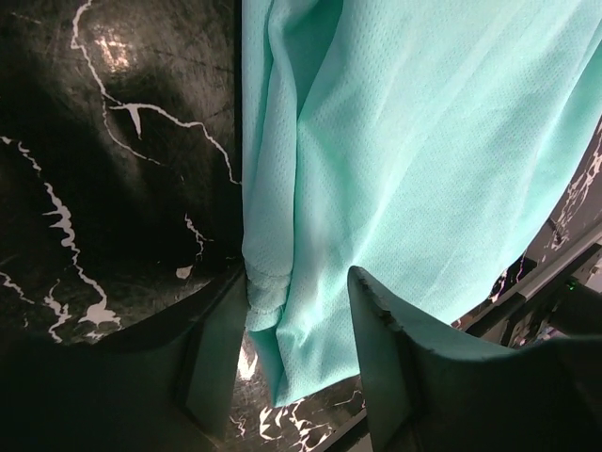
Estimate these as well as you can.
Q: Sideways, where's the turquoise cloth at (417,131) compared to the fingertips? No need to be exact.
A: 0.04 metres to the right
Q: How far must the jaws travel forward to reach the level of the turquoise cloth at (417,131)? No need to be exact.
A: About 0.03 metres
